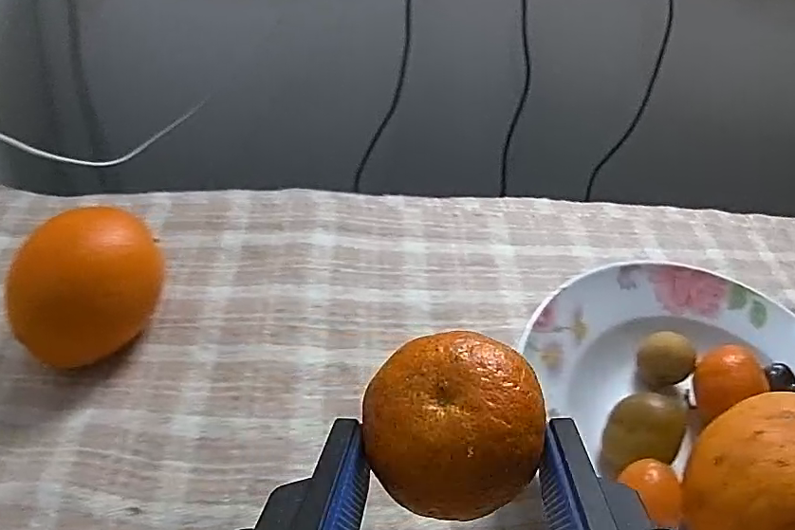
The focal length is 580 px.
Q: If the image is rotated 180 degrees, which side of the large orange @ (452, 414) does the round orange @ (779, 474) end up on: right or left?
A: left
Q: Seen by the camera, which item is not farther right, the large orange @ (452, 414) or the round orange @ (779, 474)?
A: the large orange
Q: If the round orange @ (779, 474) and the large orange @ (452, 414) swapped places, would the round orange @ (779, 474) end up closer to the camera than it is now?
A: yes
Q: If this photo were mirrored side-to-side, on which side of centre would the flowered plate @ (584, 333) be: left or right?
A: left
